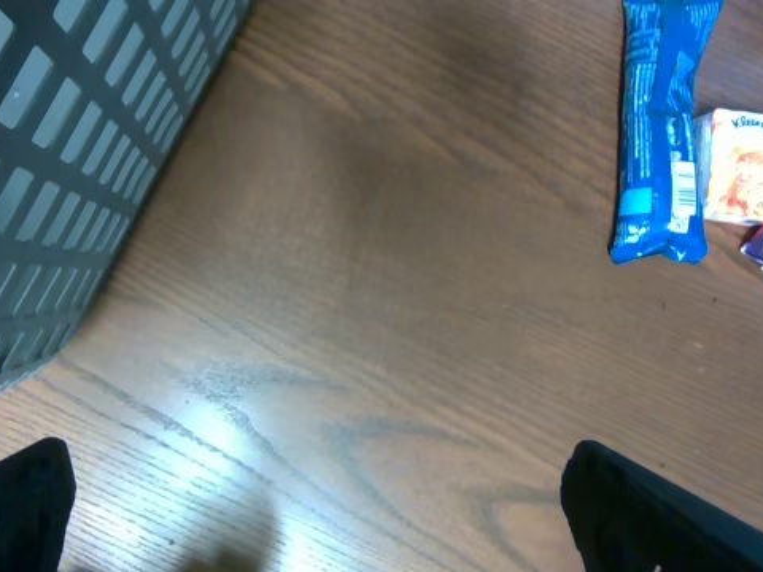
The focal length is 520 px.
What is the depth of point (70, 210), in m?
0.241
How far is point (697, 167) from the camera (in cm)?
34.8
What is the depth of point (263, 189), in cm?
36.8
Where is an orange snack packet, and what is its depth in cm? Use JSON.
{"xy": [741, 137], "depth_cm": 35.1}
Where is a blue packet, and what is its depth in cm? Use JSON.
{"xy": [670, 24], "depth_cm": 35.7}
